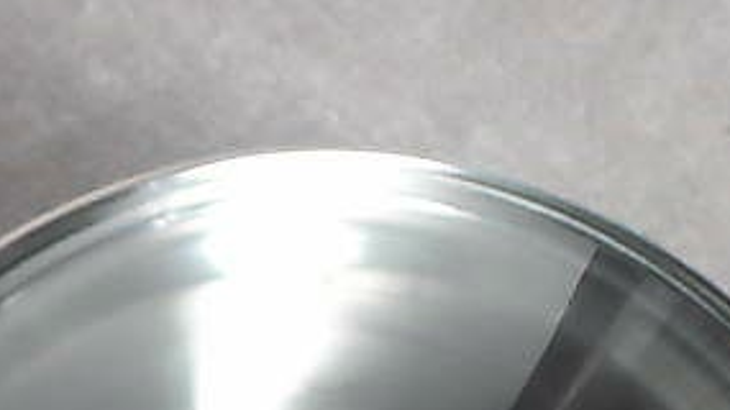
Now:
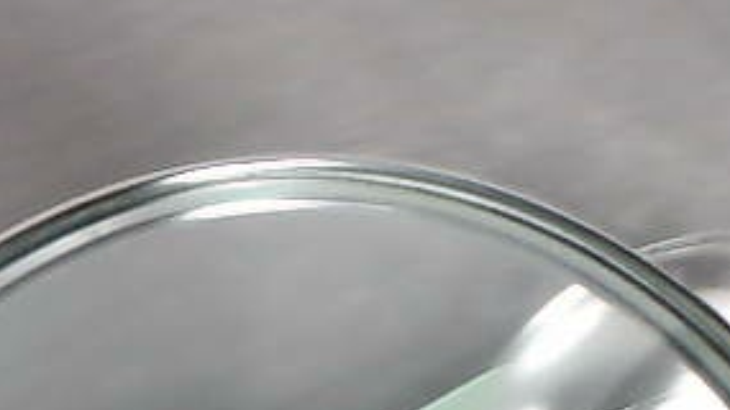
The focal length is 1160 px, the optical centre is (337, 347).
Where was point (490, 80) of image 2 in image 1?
out of view
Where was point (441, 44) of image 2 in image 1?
out of view
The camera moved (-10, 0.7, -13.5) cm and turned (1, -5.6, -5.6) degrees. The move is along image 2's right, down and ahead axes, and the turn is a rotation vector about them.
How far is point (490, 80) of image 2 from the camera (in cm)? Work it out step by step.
In image 1: out of view, so can't triangulate
Depth by eye ≈ 50.4 cm
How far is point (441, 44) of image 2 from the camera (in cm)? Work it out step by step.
In image 1: out of view, so can't triangulate
Depth by eye ≈ 51.1 cm
